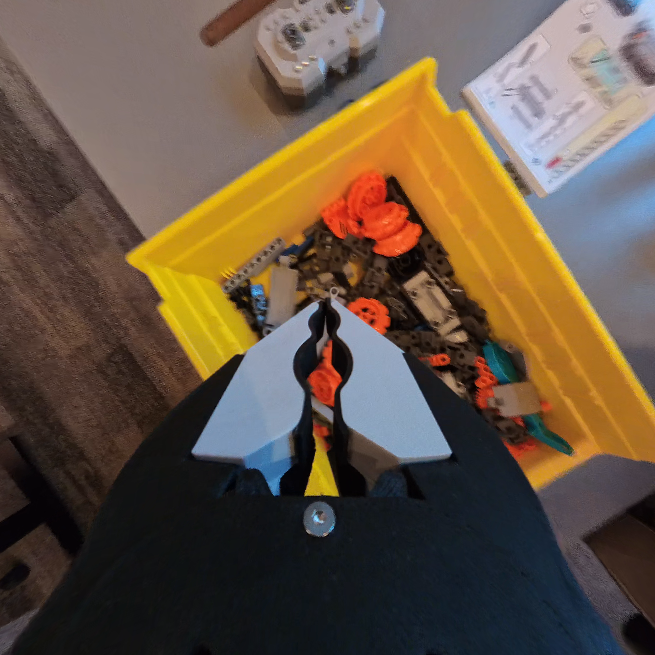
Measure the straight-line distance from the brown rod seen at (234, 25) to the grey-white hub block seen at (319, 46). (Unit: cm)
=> approximately 10.2 cm
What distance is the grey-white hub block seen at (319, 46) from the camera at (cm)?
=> approximately 22.2 cm
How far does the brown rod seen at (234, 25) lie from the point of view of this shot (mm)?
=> approximately 255 mm
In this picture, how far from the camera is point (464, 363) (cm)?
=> approximately 23.7 cm
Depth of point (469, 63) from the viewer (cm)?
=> approximately 25.4 cm
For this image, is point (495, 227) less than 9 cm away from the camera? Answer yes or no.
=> no
